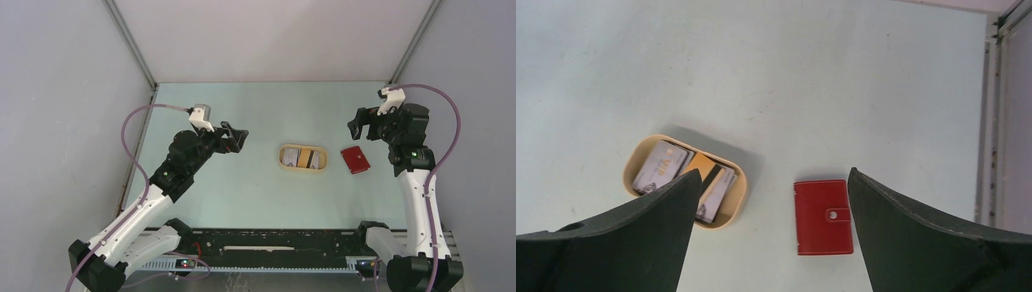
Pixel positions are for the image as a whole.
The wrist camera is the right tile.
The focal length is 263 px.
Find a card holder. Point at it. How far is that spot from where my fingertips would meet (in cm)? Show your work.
Where the fingertips would meet: pixel (772, 175), depth ≈ 14.9 cm
Card holder: pixel (824, 216), depth ≈ 37.6 cm
Forward = object depth − fingertip depth = 37.6 − 14.9 = 22.7 cm
Right of the fingertips ≈ 7.0 cm
Down from the fingertips ≈ 8.4 cm
Total distance = √(forward² + right² + down²) = √(22.7² + 7.0² + 8.4²) = 25.2 cm
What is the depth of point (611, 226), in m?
0.07
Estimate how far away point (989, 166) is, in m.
0.41
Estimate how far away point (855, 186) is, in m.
0.14
